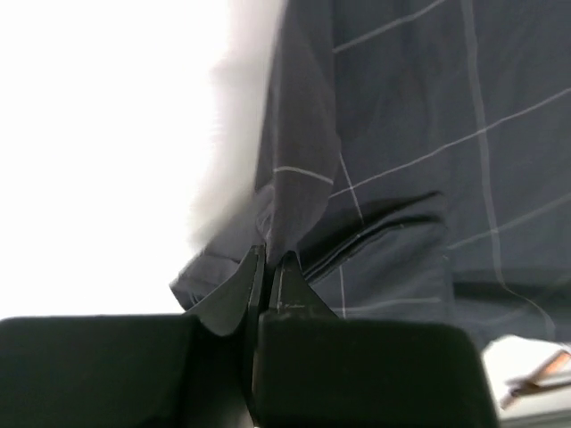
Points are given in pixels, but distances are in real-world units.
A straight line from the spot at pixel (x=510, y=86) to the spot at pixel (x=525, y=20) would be 36 mm long.
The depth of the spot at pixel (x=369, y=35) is 196 mm.
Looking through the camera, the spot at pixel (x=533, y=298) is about 302 mm away.
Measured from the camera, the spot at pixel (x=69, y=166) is 213 mm away.
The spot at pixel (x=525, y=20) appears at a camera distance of 203 mm.
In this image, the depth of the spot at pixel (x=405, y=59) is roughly 205 mm.
